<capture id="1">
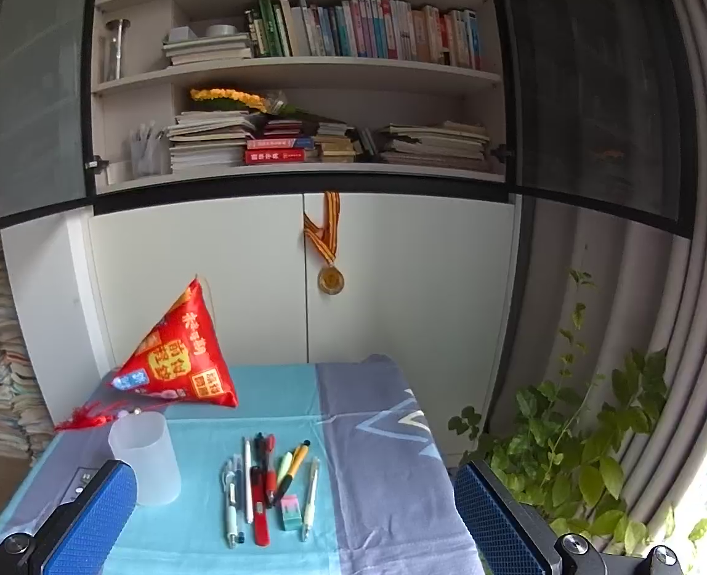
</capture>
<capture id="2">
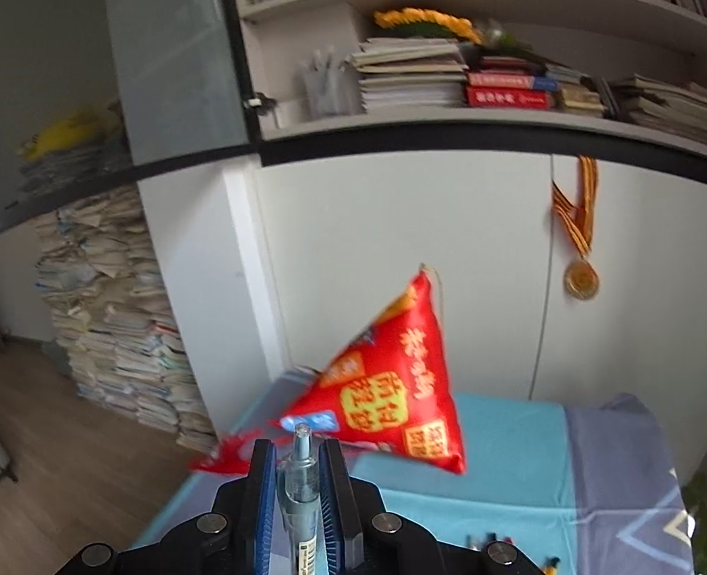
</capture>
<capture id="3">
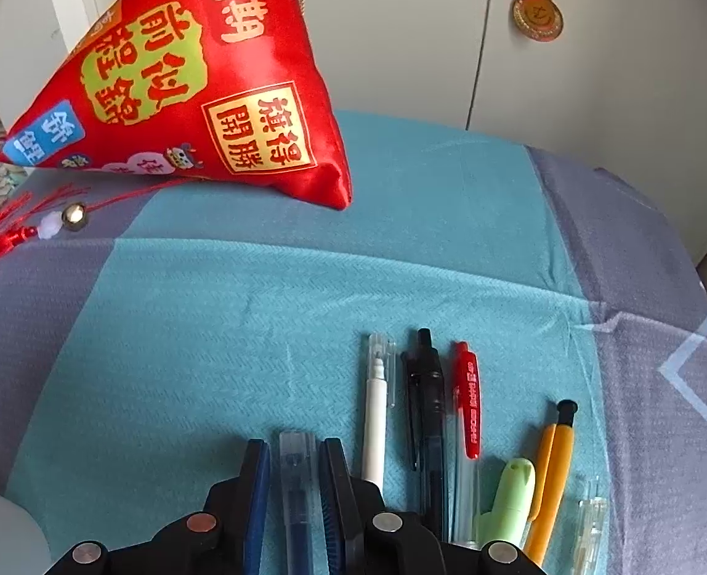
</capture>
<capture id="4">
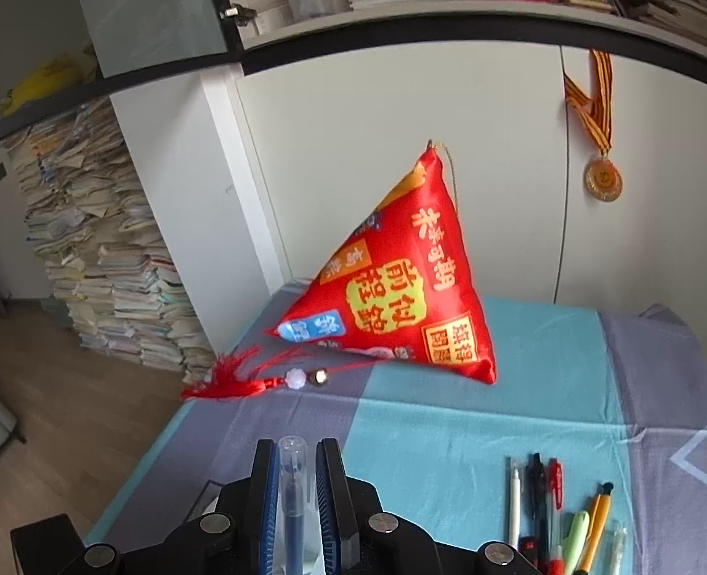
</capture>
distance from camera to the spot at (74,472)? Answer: 83.7 centimetres.
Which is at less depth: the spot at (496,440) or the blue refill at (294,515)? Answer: The blue refill at (294,515).
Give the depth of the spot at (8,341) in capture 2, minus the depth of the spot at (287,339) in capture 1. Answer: 124.1 centimetres.
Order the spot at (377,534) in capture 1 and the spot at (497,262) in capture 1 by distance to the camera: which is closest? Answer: The spot at (377,534) in capture 1.
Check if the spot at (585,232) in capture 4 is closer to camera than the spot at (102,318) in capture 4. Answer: Yes.
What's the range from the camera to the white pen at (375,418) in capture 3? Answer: 12.5 centimetres.
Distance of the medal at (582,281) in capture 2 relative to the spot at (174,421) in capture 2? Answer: 124.6 centimetres.
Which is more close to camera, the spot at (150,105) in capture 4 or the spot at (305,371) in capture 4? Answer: The spot at (305,371) in capture 4.
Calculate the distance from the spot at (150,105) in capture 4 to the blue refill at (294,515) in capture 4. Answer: 70.9 centimetres.
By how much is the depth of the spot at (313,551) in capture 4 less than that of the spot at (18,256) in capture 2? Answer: 155.5 centimetres.
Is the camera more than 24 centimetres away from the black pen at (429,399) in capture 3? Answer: No.
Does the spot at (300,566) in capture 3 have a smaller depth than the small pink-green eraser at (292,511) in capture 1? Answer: Yes.
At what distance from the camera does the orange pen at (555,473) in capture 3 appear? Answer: 11.0 centimetres.
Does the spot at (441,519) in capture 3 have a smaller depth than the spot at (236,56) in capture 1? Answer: Yes.
